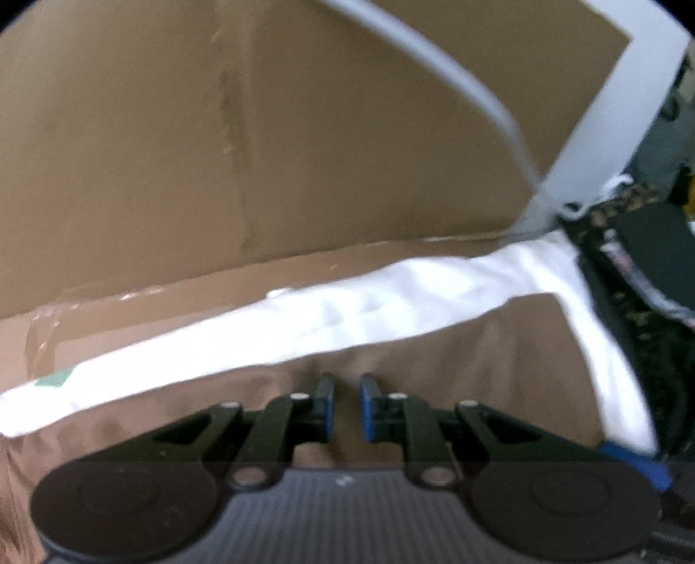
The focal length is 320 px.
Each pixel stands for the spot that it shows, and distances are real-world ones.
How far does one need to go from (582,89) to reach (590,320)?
17.4cm

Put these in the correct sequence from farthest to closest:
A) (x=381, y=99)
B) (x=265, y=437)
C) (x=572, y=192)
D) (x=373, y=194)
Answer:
(x=572, y=192)
(x=373, y=194)
(x=381, y=99)
(x=265, y=437)

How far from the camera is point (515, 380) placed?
0.175 meters

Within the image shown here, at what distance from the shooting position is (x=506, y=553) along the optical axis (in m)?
0.035

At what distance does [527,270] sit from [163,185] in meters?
0.255

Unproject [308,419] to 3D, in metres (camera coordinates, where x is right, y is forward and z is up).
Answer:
(-0.012, 0.092, -0.035)

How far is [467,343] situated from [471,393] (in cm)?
3.3

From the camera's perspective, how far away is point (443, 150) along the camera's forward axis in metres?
0.168

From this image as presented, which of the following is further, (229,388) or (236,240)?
(236,240)

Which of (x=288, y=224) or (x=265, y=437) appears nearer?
(x=265, y=437)

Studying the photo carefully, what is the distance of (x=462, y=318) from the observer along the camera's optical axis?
0.652 feet

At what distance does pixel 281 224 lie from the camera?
0.190 metres

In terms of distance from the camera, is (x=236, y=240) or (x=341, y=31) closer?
(x=341, y=31)

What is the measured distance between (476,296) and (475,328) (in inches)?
1.00

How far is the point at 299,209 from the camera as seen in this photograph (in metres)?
0.184

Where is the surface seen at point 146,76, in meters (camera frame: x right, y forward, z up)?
(-0.086, 0.092, 0.097)

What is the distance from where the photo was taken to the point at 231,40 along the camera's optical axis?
91mm

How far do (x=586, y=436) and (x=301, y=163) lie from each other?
23.8 cm

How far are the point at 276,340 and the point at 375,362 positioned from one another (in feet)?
0.186

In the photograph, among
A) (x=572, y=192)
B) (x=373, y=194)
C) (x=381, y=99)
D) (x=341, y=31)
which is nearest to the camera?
(x=341, y=31)

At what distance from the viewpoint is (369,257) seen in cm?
22.0

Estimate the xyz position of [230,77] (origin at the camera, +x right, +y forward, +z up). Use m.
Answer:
(-0.049, 0.105, 0.094)

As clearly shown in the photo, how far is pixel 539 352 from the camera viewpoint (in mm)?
188
